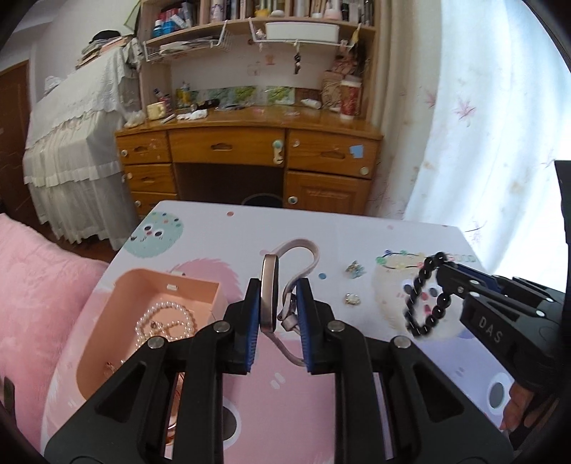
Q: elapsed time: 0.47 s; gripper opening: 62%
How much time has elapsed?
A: The elapsed time is 0.47 s.
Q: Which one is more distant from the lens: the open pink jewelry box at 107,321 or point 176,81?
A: point 176,81
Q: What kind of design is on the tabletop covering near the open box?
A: It has round, plate-like printed designs with scalloped edges on a pale background.
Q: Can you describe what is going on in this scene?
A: Black robotic grippers are working over a pale table that holds an open pink box and a few small pieces of jewelry. One gripper holds a looped band, while another on the right holds a dark beaded bracelet. Behind the table is a wooden desk with drawers and shelves, beside a sheer curtain.
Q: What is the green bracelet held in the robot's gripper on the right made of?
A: That bracelet is black, not green; it looks beaded.
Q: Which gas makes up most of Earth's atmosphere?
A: Nitrogen
